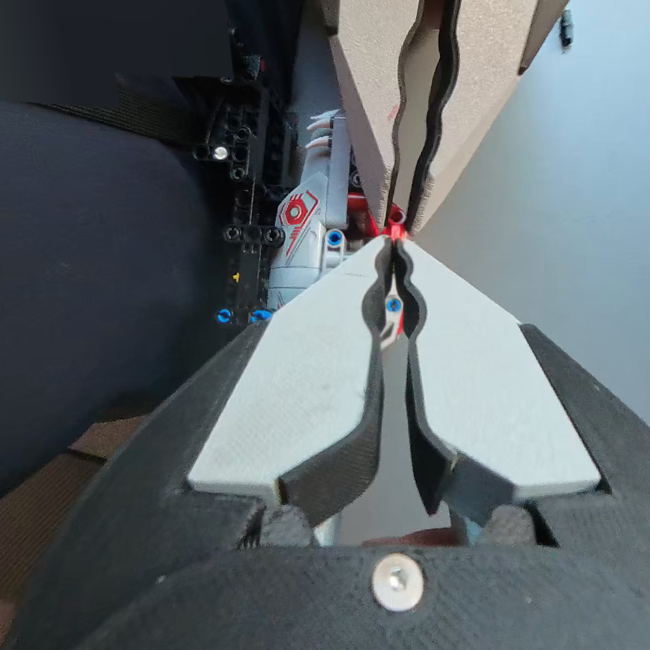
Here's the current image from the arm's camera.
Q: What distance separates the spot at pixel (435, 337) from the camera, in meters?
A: The spot at pixel (435, 337) sits about 0.091 m away.
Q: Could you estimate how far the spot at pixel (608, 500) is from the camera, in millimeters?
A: 59 mm from the camera.
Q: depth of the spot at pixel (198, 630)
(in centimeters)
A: Approximately 5.2 cm.
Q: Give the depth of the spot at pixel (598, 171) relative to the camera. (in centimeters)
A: It's roughly 18.0 cm from the lens.
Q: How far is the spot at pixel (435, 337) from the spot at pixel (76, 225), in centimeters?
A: I'd say 12.0 cm.
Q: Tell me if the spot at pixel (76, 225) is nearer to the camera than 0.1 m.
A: no
